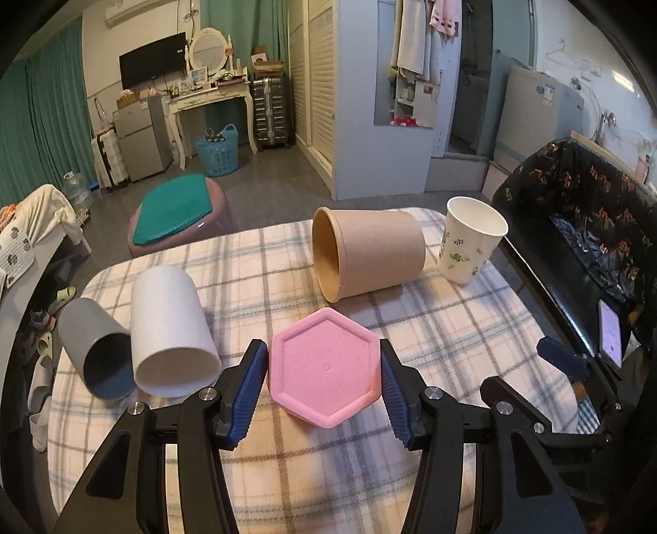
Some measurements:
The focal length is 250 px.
From the camera's view, which way should the white cup at 475,240 not be slid if it is meant to get closer to the pink hexagonal cup at 325,362 sideways: left or right?
1) left 2) right
2
If a flash went off at the camera, which object would its light reach first, the pink hexagonal cup at 325,362 or the brown paper cup at 361,251?
1) the brown paper cup 2) the pink hexagonal cup
2
Would the brown paper cup at 361,251 need a longer hook than the pink hexagonal cup at 325,362 to pull it in to the camera?
1) no 2) yes
2
Suppose a tracker confused the two and placed the white cup at 475,240 at the pink hexagonal cup at 325,362's location. In the image, is its error toward the right or left?
1) right 2) left
2
If objects were handed over in order from the top of the image to the bottom, which of the brown paper cup at 361,251 or the pink hexagonal cup at 325,362 would be handed over first?
1) the pink hexagonal cup 2) the brown paper cup
2
